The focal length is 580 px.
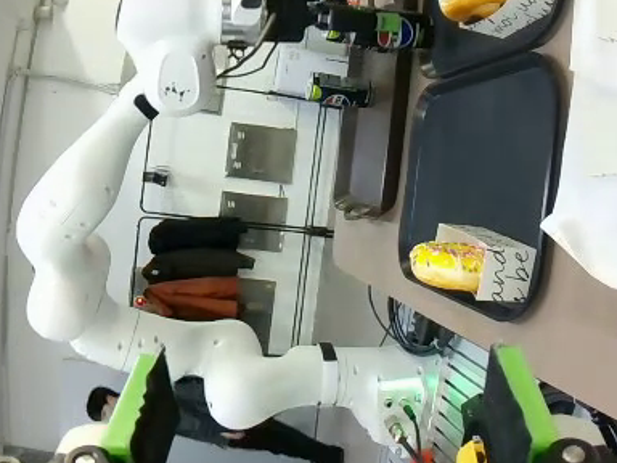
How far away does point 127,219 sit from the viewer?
4170 mm

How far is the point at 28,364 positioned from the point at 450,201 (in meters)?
3.840

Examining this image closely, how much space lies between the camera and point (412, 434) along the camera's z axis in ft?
3.216

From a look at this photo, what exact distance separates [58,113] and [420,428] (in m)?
3.419

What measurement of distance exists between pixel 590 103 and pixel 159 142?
3.999 metres

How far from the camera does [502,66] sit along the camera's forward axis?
586 millimetres

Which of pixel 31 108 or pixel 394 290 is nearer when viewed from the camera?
pixel 394 290

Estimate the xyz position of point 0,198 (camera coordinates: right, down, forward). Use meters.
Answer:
(-1.914, -0.183, 3.277)

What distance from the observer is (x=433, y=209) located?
737 millimetres

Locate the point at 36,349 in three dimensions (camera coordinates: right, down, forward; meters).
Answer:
(-1.905, 0.848, 3.733)

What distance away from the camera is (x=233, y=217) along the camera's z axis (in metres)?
4.362

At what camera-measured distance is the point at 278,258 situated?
4.487 m

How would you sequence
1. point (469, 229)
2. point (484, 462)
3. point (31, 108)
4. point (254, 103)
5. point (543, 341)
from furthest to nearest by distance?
point (254, 103) → point (31, 108) → point (484, 462) → point (469, 229) → point (543, 341)

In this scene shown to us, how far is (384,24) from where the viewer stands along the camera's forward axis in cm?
68.9

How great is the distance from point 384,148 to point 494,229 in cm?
37.7

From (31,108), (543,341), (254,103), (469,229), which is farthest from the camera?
(254,103)

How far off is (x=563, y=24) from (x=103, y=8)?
377.2cm

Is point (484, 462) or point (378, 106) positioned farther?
point (378, 106)

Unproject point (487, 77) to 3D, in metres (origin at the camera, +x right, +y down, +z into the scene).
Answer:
(0.204, -0.173, 0.624)

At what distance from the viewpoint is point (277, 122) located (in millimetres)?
4326

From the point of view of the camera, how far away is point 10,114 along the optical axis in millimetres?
3270

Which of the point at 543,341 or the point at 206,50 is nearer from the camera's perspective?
the point at 543,341

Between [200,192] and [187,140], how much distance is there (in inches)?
15.48
